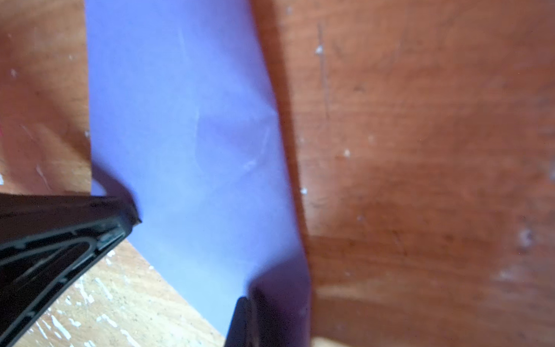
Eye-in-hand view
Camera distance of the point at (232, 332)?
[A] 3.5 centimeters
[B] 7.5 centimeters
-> [B]
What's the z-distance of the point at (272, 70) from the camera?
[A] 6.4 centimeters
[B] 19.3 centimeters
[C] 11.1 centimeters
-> [A]
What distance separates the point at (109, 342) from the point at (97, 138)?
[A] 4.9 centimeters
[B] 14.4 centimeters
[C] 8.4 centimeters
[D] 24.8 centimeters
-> [B]
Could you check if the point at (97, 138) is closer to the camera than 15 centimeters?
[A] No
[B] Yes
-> [B]
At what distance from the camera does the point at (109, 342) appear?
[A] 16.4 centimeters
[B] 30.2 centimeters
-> [A]
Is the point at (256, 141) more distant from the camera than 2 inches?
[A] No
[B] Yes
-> [B]
